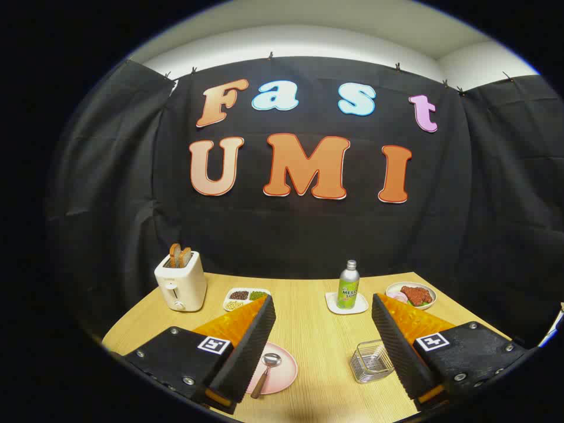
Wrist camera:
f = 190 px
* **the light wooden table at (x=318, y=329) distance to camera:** 0.433 m.
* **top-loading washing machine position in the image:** Not in the image.
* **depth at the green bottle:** 0.491 m.
